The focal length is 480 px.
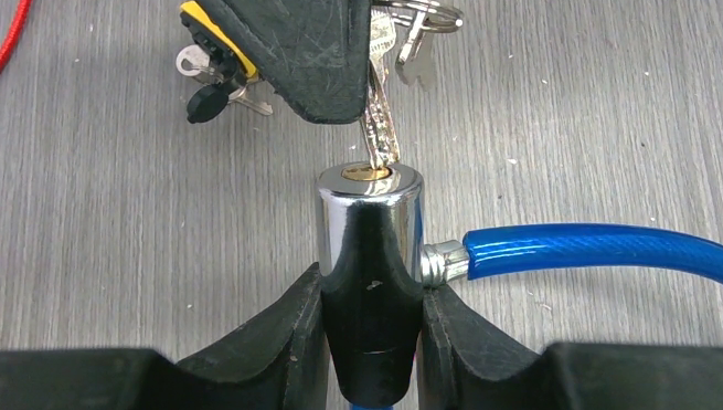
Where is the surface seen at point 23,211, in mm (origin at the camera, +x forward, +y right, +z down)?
(275, -191, 4)

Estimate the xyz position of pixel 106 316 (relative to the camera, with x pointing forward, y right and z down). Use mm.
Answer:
(259, -137, 60)

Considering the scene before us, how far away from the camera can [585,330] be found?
235 millimetres

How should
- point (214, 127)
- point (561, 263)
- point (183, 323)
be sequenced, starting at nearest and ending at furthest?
point (561, 263)
point (183, 323)
point (214, 127)

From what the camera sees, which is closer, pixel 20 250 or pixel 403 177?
pixel 403 177

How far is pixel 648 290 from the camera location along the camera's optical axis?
9.27 inches

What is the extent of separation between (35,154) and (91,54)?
6.7 centimetres

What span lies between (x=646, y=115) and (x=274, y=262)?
8.52 inches

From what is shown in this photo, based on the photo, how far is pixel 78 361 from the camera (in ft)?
0.113

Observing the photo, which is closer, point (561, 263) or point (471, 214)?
point (561, 263)

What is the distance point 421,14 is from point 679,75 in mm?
227

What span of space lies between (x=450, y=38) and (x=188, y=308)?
208 millimetres

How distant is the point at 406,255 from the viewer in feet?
0.335

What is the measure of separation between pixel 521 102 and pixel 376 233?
195 mm

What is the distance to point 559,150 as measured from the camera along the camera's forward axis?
254 mm

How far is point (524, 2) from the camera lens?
0.272 m

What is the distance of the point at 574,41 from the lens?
26.5cm

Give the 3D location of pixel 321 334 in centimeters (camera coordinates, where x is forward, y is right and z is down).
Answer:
(10.9, -0.9, 3.0)

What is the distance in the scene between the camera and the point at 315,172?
26.4 cm

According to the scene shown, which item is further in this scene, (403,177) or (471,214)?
(471,214)

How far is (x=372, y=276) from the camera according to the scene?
0.101m

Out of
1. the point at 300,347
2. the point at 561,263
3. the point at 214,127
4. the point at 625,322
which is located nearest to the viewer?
the point at 300,347

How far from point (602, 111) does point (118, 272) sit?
278 millimetres
